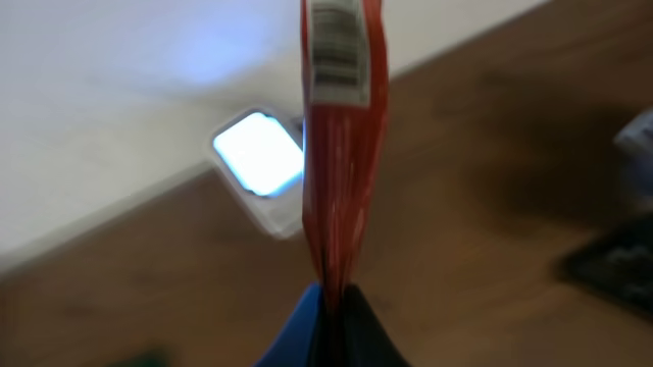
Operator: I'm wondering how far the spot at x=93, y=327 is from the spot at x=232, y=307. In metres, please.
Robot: 0.154 m
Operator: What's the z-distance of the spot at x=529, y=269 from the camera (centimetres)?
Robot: 35.3 cm
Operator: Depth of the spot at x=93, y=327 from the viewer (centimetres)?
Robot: 35.7 cm
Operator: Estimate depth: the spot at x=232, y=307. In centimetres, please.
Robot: 35.7 cm
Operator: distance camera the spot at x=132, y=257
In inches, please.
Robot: 15.4 in
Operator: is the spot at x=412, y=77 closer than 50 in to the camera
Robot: yep
